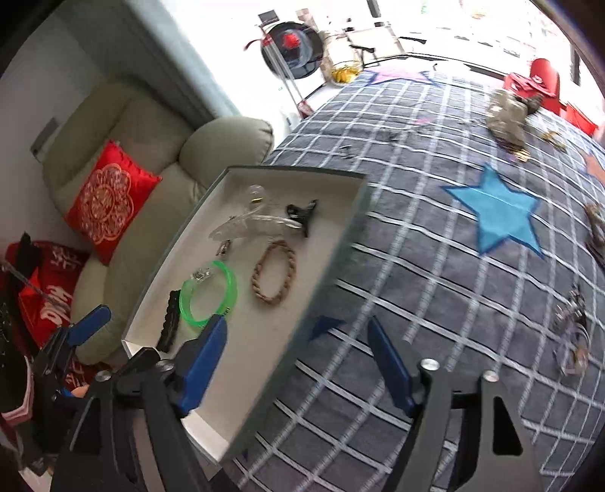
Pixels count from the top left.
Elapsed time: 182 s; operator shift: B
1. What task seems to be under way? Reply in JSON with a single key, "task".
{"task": "sorting small accessories into a shallow box"}
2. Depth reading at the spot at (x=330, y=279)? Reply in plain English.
Roughly 0.187 m from the viewpoint.
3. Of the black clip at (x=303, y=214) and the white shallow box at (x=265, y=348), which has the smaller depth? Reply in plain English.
The white shallow box.
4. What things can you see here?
A shallow box with bands and clips in it, a checked cloth, star shapes, small items on the table, an armchair, red cushions and black and blue gripper jaws.
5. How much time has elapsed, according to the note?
182 s
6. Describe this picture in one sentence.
A robot's gripper reaches over a table with a grey checked cloth, where a shallow box holds a few small accessories, with an armchair and a red cushion beyond.
